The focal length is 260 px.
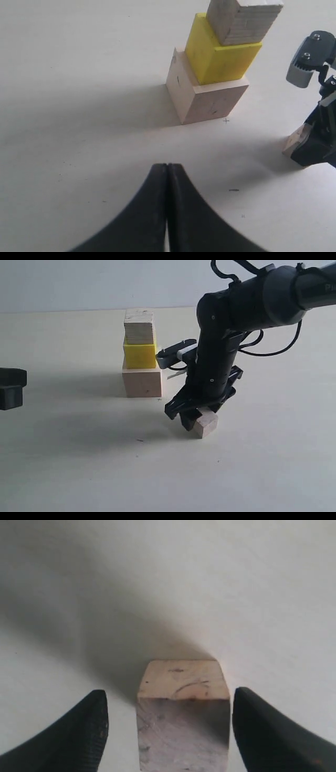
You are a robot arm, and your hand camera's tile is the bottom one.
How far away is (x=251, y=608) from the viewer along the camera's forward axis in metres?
0.134

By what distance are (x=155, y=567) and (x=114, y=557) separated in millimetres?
22

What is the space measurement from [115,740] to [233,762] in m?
0.074

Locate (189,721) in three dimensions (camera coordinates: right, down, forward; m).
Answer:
(0.009, 0.036, 0.109)

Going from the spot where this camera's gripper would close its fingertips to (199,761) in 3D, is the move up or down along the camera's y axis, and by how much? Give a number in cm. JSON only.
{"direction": "down", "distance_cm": 2.1}

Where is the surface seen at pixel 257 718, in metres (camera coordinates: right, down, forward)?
(0.032, 0.029, 0.092)

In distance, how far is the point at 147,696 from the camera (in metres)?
0.108

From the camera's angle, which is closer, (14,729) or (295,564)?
(295,564)

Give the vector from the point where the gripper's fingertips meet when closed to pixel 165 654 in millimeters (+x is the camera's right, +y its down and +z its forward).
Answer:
(-3, -24, 24)

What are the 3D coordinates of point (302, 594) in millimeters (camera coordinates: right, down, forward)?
(67, -21, 130)

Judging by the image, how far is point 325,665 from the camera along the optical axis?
5.50 inches

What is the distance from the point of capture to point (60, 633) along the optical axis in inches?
5.72

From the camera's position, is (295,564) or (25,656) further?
(25,656)

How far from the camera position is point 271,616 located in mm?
134

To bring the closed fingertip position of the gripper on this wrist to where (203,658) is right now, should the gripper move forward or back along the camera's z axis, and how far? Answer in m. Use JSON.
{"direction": "forward", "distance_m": 0.023}

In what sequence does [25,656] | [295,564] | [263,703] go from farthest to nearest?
[25,656]
[295,564]
[263,703]

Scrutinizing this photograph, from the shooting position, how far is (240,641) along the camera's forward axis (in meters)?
0.139

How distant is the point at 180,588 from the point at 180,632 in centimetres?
2.3

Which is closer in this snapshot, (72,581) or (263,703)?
(263,703)

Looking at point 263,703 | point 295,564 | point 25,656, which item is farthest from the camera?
point 25,656

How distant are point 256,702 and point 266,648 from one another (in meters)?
0.048

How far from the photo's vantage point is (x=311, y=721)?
150mm

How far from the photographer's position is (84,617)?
14.2 cm

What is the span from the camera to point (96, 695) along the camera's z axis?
0.107 metres

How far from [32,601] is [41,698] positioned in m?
0.059

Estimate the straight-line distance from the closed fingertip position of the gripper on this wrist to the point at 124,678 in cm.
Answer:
4.1

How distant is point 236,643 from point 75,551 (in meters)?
0.096
